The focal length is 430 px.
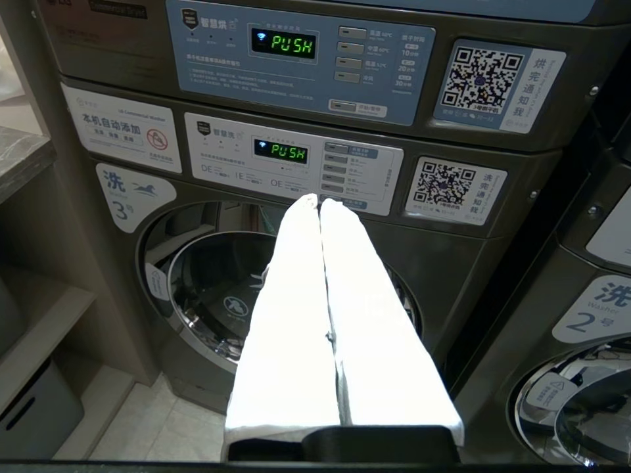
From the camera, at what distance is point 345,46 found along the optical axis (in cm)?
43.6

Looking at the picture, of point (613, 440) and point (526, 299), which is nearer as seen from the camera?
point (526, 299)

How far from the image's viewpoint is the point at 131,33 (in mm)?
476

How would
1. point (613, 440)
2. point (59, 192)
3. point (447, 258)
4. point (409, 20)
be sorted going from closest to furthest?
point (409, 20)
point (447, 258)
point (59, 192)
point (613, 440)

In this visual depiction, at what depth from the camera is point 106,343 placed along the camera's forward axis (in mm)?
1141

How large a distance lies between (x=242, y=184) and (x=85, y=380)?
3.231ft

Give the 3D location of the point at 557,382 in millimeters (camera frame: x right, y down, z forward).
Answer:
(390, 238, 731)

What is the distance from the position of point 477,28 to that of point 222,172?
345 mm

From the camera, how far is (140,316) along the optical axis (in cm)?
101.8

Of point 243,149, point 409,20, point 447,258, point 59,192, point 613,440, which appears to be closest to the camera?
point 409,20

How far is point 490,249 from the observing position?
0.60m

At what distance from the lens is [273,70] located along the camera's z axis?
47.0 centimetres

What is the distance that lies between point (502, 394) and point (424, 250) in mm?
374

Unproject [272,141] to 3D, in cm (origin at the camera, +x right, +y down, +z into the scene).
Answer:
(-5.5, -11.8, 53.6)

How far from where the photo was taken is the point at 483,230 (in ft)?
1.90

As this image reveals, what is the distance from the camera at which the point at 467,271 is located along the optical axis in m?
0.64

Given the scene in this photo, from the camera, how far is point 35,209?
2.553ft

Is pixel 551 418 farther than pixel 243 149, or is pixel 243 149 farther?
pixel 551 418

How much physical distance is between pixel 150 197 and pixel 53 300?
0.48 metres

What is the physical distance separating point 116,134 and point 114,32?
5.97 inches

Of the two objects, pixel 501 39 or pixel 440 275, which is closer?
pixel 501 39

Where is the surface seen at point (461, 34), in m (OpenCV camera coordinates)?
(0.133, -0.187, 0.414)

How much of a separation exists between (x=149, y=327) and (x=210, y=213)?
1.564ft
